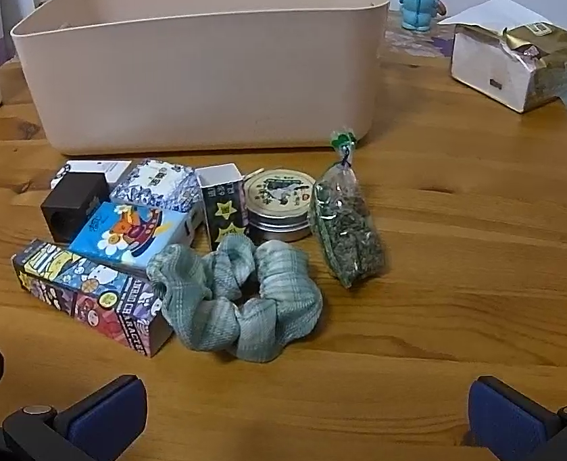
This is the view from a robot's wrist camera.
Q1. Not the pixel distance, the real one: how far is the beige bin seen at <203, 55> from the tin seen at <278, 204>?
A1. 11.8 centimetres.

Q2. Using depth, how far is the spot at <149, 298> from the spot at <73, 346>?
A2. 5.6 centimetres.

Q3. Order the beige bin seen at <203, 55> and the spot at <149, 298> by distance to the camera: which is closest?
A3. The spot at <149, 298>.

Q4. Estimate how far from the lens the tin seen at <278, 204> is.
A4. 30.9 centimetres.

